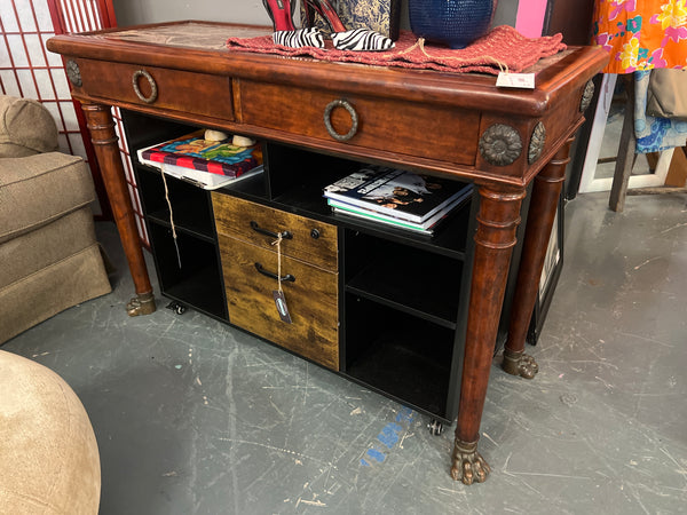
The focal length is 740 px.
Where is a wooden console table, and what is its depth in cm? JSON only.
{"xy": [383, 136], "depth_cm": 151.7}
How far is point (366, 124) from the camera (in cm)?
152.3
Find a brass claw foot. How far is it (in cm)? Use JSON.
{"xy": [468, 464], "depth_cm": 176.7}
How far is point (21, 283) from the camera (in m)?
2.241
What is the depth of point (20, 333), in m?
2.309
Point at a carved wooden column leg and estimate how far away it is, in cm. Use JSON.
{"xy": [483, 323], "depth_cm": 159.9}
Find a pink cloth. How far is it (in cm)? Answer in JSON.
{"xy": [428, 55], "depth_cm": 156.5}
